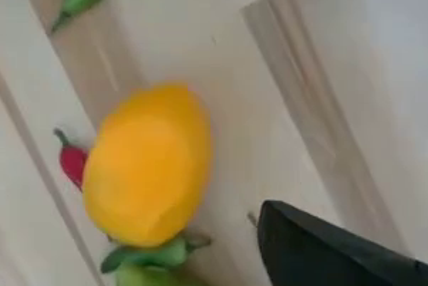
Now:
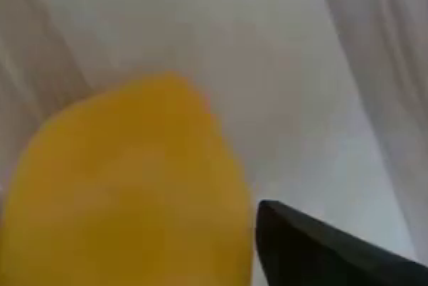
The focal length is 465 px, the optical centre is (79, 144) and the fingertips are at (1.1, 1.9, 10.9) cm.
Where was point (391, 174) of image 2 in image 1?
[307, 145]
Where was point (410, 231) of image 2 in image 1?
[326, 187]
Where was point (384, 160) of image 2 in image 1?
[302, 137]
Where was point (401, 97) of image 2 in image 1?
[307, 105]
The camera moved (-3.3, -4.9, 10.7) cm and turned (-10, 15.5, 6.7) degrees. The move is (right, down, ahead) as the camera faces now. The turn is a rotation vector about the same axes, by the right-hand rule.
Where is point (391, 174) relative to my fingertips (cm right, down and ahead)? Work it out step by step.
In image 1: (307, 145)
Lens distortion: small
With the camera's turn undone = (307, 145) rotated by (10, -15.5, -6.7) degrees = (163, 48)
Parallax in x = 163 - 391 = -228 px
Pixels from centre = 163 - 79 = 84 px
Depth = (focal length * move right - pixels from centre * move ahead) / parallax = (465 * (-3.3) - 84 * 10.7) / (-228) = (-1534.5 - 898.8) / (-228) = -2433.3 / (-228) = 10.7 cm
Right of the camera = (x - centre x) * depth / focal length = (391 - 79) * 10.7 / 465 = 7.2 cm
Down from the camera = (y - centre y) * depth / focal length = (174 - 144) * 10.7 / 465 = 0.7 cm
From the fingertips = (right, down, depth) - fingertips = (7.2, 0.7, 10.7) - (1.1, 1.9, 10.9) = (6.1, -1.2, -0.2) cm
Would closing now pinch that exact spot? no
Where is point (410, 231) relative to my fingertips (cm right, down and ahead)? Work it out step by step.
In image 1: (326, 187)
Lens distortion: small
With the camera's turn undone = (326, 187) rotated by (10, -15.5, -6.7) degrees = (181, 86)
Parallax in x = 181 - 410 = -229 px
Pixels from centre = 181 - 79 = 102 px
Depth = (focal length * move right - pixels from centre * move ahead) / parallax = (465 * (-3.3) - 102 * 10.7) / (-229) = (-1534.5 - 1091.4) / (-229) = -2625.9 / (-229) = 11.5 cm
Right of the camera = (x - centre x) * depth / focal length = (410 - 79) * 11.5 / 465 = 8.2 cm
Down from the camera = (y - centre y) * depth / focal length = (231 - 144) * 11.5 / 465 = 2.2 cm
From the fingertips = (right, down, depth) - fingertips = (8.2, 2.2, 11.5) - (1.1, 1.9, 10.9) = (7.1, 0.3, 0.6) cm
Would closing now pinch that exact spot? no
